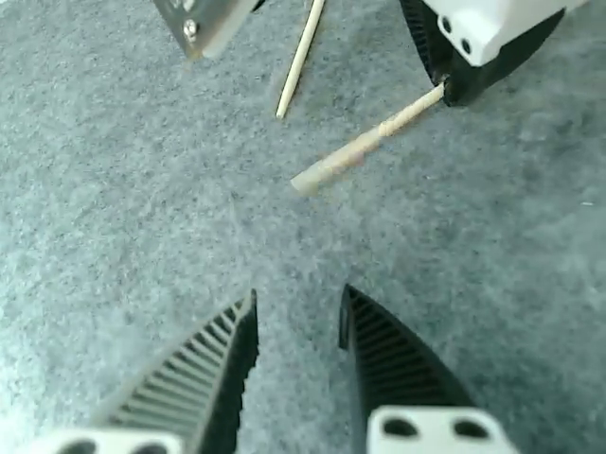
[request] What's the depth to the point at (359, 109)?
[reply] 177 mm
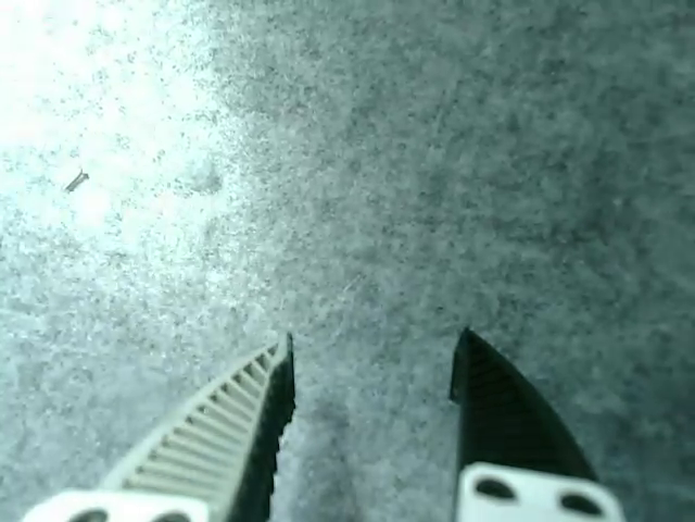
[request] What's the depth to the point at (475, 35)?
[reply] 134 mm
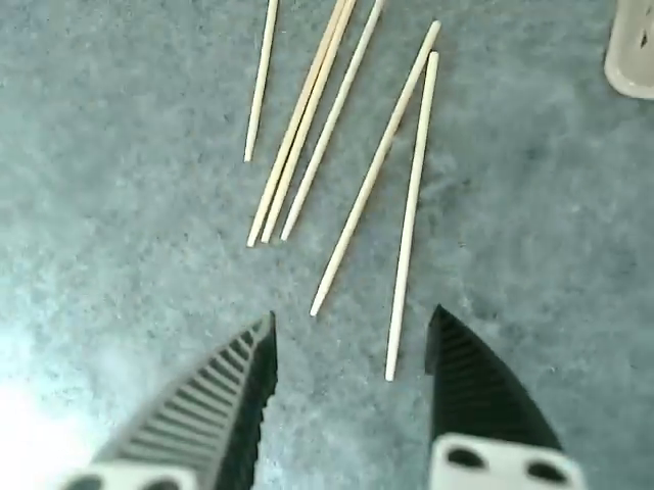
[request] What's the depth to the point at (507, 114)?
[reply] 235 mm
